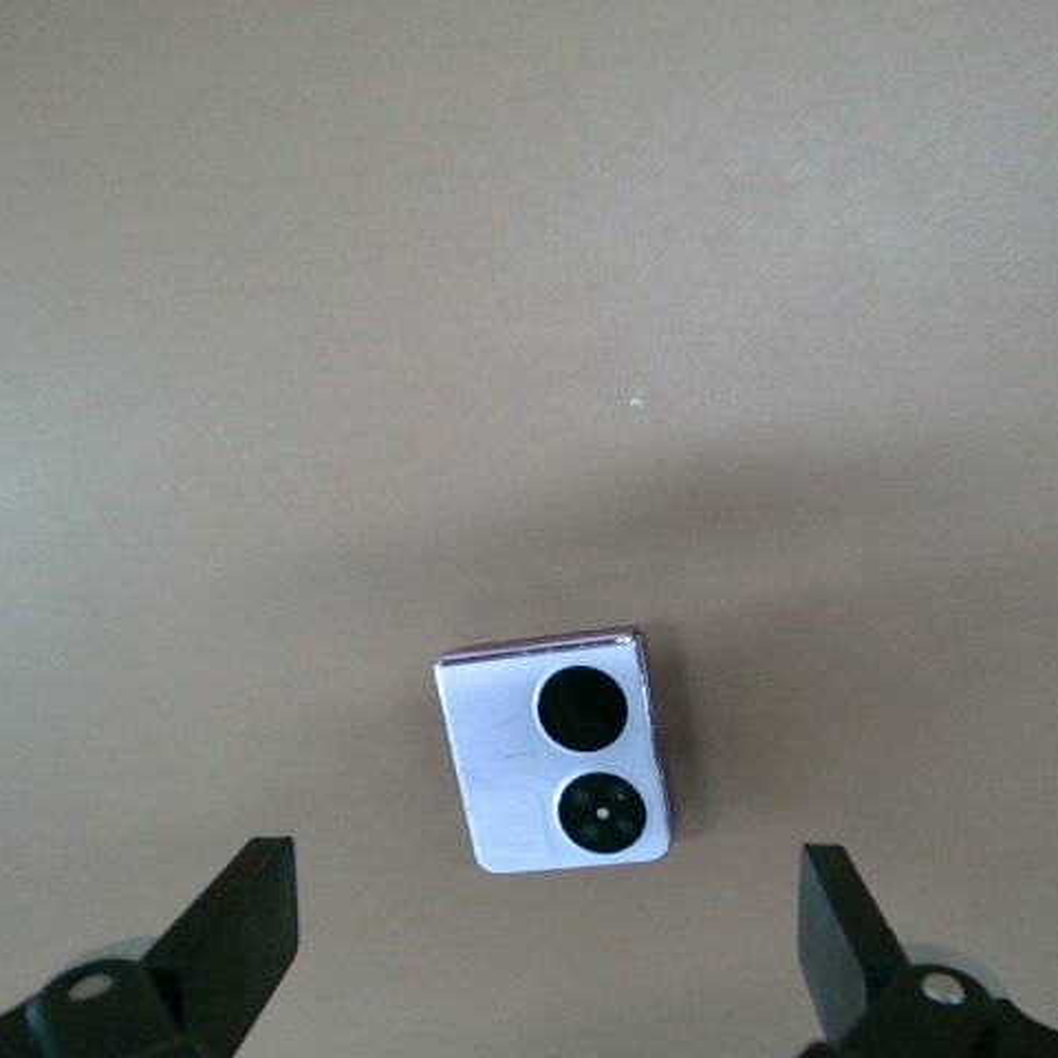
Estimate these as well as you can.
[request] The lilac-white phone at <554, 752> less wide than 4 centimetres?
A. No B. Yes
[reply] A.
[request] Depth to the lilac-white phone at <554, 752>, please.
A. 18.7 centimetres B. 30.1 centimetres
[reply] B.
